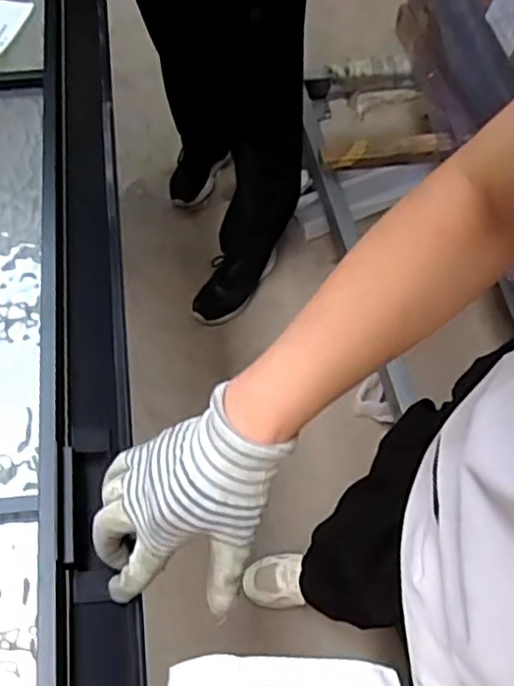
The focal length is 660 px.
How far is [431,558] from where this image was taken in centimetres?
40.6

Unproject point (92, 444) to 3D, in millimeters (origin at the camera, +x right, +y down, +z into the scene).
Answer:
(-131, 82, 496)

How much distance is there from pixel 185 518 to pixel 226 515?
0.025 m

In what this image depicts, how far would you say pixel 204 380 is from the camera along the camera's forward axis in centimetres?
145.7

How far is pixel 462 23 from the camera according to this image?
1.380 metres

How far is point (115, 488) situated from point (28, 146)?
0.383m

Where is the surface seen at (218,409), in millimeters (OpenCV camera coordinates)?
(-26, 45, 402)

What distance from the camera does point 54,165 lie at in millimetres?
664

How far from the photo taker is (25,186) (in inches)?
24.88

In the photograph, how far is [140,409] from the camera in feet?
4.719

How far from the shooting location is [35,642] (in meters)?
0.403

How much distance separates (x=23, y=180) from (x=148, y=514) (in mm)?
386

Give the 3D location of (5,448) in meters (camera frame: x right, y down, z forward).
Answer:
(-0.192, 0.083, 0.473)

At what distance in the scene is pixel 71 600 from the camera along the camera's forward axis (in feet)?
1.407

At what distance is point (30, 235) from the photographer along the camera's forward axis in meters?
0.601
